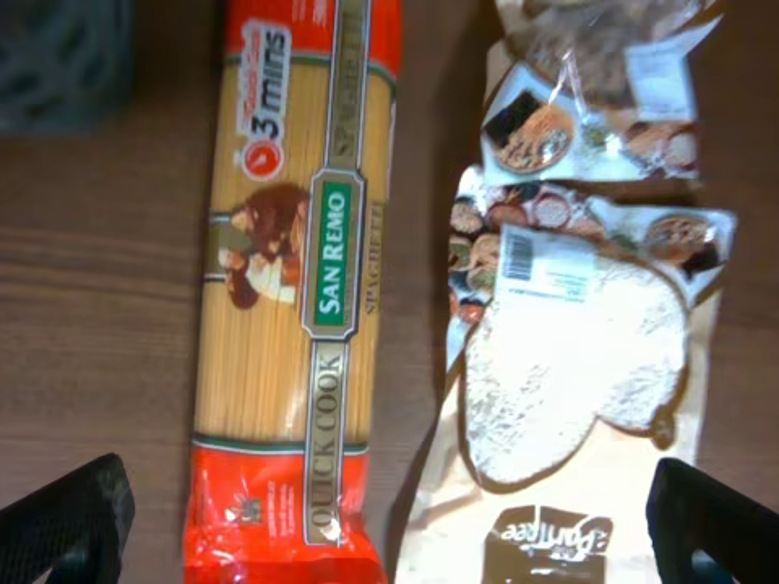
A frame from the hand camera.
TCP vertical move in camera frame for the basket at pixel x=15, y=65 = Up.
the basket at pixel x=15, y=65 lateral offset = 5.0in left.
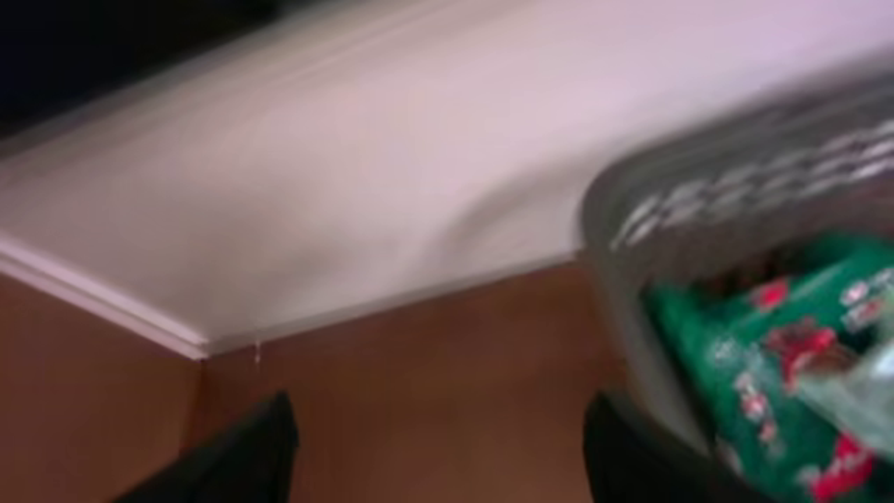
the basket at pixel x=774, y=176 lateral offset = 9.8in right.
